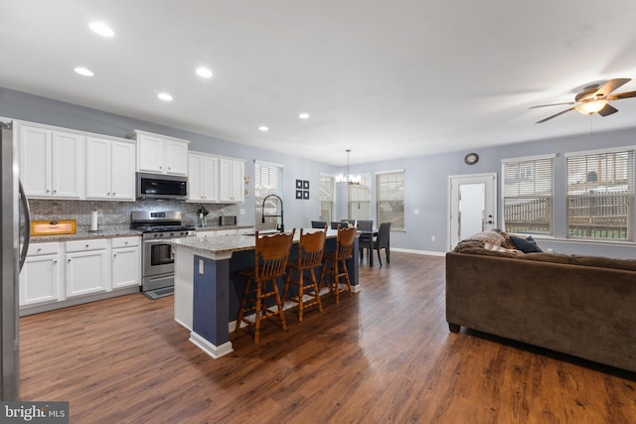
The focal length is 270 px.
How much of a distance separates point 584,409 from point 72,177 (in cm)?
534

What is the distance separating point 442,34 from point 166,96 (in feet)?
10.4

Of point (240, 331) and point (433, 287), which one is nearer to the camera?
point (240, 331)

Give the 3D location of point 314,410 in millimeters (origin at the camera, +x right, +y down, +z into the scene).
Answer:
(-21, 1202, 1646)

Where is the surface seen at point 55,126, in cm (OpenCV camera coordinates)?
(-330, -107, 342)

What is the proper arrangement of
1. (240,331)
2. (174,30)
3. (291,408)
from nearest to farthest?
(291,408) < (174,30) < (240,331)

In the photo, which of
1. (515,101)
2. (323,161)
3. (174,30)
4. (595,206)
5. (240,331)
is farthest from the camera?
(323,161)

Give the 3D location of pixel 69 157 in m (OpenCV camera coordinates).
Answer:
(-3.14, -0.69, 3.44)

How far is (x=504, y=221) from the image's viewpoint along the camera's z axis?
6.07m

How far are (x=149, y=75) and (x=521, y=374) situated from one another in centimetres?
431

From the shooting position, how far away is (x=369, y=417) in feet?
5.22

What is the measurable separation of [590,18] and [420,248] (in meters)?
5.73

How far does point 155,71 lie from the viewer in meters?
2.80

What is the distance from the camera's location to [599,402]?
171 cm

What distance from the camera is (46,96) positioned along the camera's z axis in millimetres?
3467

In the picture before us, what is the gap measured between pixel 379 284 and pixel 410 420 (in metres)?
2.75

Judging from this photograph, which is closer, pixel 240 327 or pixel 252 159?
pixel 240 327

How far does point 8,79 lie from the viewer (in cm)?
301

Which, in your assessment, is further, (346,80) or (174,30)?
(346,80)

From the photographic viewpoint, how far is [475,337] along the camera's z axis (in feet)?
8.55

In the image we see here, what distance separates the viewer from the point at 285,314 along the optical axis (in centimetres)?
311

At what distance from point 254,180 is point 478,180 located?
5.14 metres

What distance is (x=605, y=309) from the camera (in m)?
2.00
